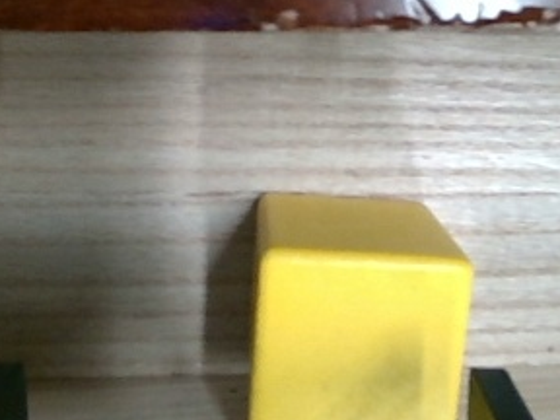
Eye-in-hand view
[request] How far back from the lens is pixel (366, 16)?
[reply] 11.8 centimeters.
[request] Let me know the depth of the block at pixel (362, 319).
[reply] 17.9 centimeters.
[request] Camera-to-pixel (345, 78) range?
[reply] 20.7 centimeters.
